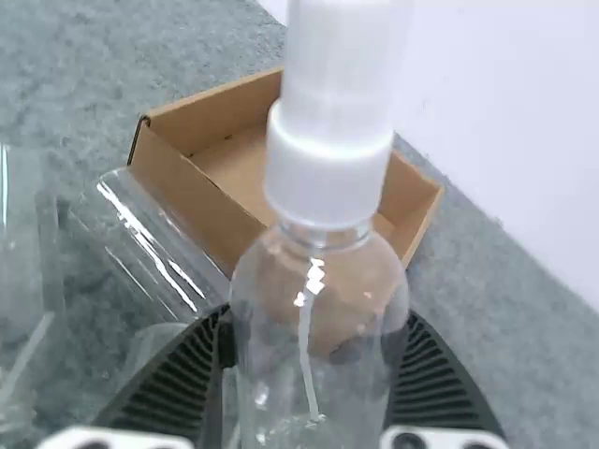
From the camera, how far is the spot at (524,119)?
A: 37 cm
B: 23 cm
A
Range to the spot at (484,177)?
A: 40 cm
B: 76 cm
A
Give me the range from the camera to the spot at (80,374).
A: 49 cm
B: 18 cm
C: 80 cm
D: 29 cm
B
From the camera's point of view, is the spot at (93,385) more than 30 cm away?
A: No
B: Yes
A
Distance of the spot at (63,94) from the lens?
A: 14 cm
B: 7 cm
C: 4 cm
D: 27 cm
D
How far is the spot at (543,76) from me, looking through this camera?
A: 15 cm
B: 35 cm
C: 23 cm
B
